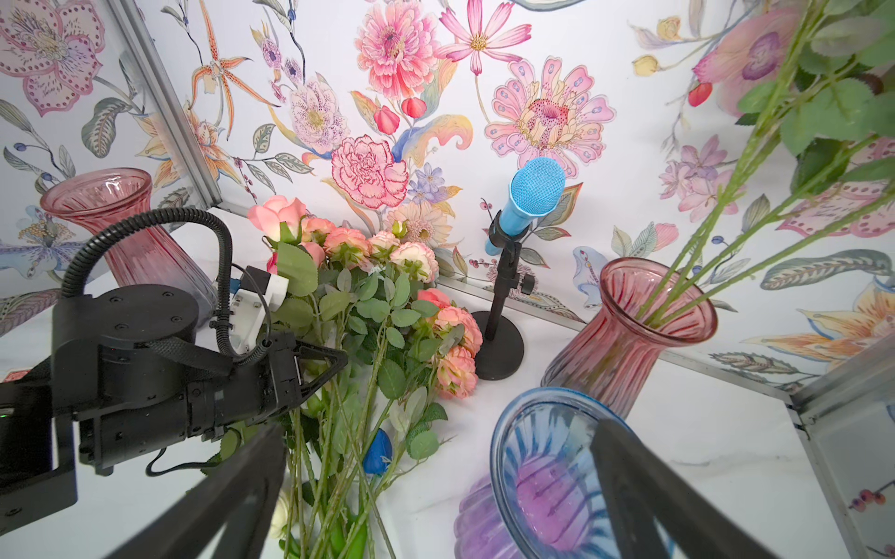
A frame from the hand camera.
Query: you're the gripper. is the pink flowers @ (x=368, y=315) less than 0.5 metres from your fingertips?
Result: yes
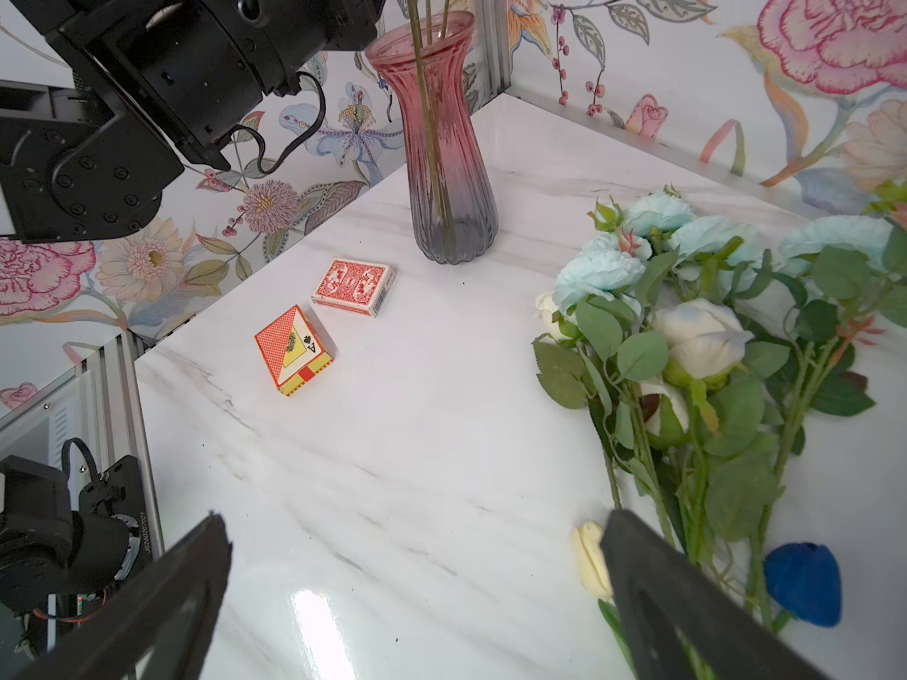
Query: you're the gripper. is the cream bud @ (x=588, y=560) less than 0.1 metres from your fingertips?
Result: no
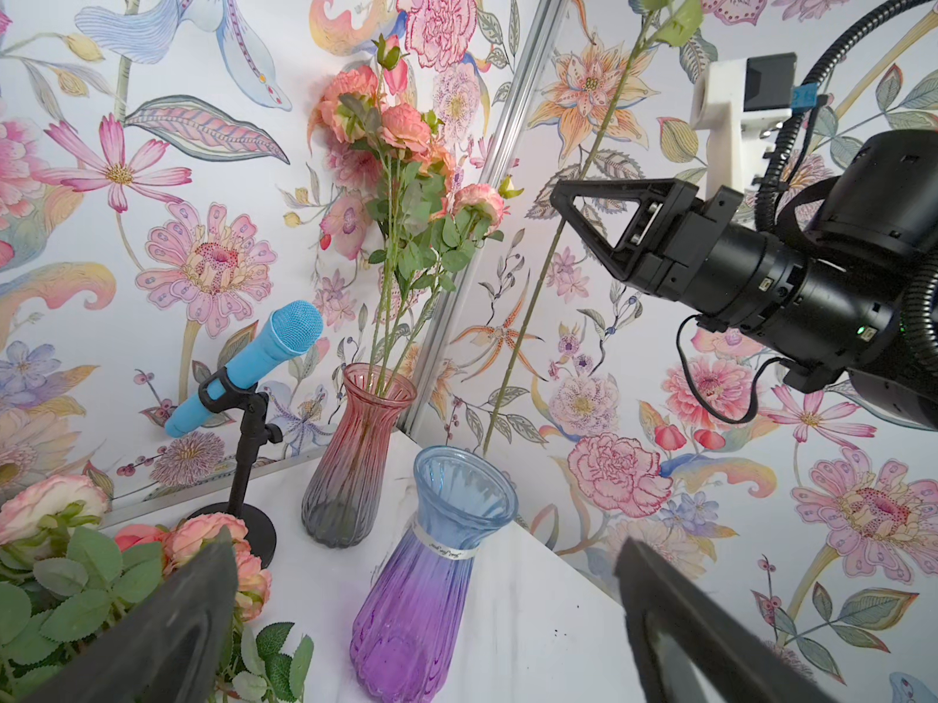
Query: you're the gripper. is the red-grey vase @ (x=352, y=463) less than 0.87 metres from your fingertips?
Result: yes
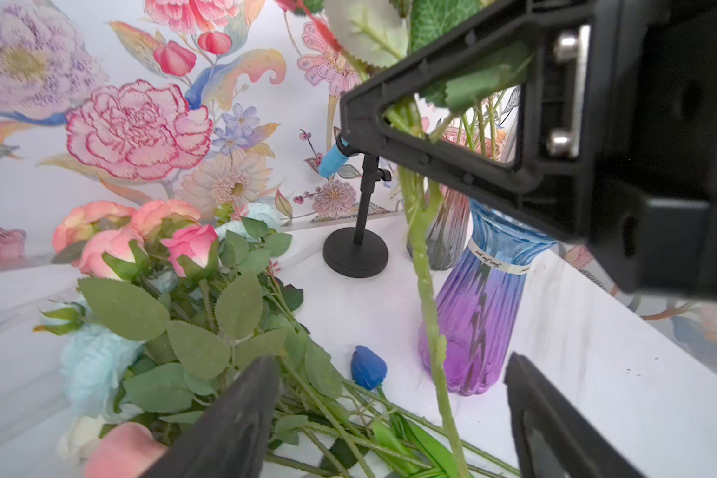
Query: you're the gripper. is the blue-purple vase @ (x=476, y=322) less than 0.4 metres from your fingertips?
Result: yes
